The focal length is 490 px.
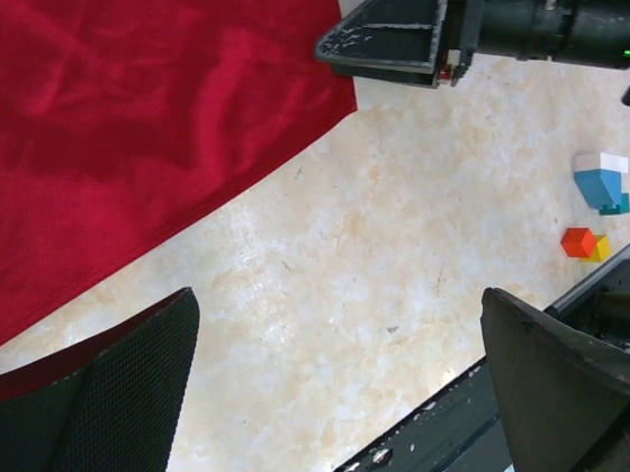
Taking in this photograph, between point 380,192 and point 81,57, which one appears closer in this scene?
point 81,57

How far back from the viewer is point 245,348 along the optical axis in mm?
345

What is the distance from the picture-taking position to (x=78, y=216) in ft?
0.952

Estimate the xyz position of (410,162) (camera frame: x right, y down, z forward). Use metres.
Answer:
(0.084, -0.065, 0.425)

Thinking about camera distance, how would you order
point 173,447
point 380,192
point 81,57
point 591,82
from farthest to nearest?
point 591,82, point 380,192, point 173,447, point 81,57

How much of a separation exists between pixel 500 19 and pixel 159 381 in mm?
288

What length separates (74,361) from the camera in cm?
9.2

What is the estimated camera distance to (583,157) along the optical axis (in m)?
0.556

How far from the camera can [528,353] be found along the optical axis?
0.358 feet

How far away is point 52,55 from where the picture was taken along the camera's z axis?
284 mm

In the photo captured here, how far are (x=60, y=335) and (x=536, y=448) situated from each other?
0.874 ft

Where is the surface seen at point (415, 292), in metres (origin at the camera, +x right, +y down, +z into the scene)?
(0.090, 0.051, 0.429)

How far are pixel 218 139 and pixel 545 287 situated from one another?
395 mm

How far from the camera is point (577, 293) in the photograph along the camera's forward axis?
55.7 centimetres

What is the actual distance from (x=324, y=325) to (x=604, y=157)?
1.300 feet

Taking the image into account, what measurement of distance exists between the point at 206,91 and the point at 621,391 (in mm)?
310

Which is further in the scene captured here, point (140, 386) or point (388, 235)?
point (388, 235)

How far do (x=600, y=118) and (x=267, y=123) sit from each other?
0.463m

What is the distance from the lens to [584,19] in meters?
0.281

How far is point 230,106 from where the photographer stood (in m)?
0.340

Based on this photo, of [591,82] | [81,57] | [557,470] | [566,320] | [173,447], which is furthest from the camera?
[591,82]

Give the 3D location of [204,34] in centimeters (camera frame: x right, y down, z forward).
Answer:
(-7.4, -13.6, 33.0)

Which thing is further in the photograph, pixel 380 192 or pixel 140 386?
pixel 380 192
